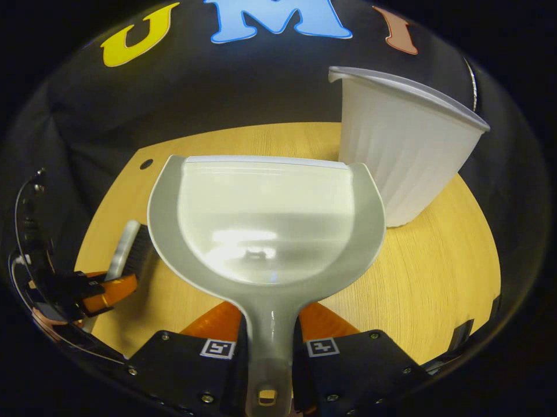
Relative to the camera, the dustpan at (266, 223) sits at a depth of 15.0 centimetres.
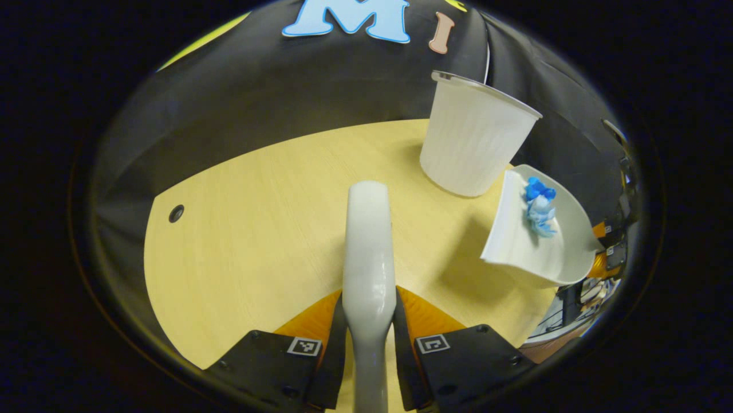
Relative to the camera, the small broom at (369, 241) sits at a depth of 13.1 centimetres.
